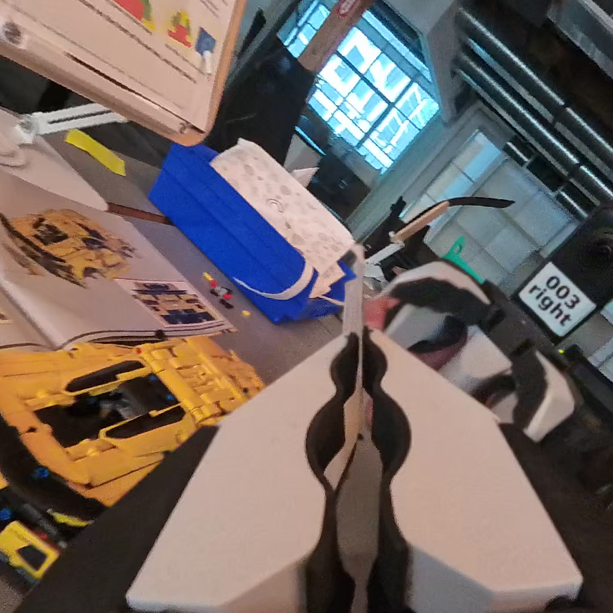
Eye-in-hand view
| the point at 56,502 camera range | 8 in. |
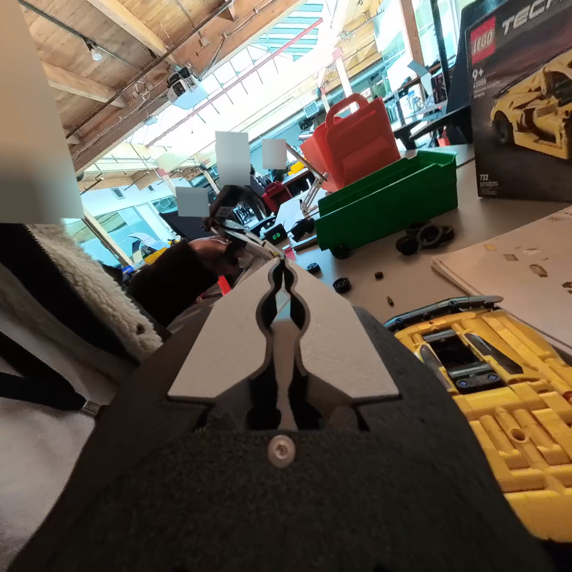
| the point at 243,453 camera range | 2 in. |
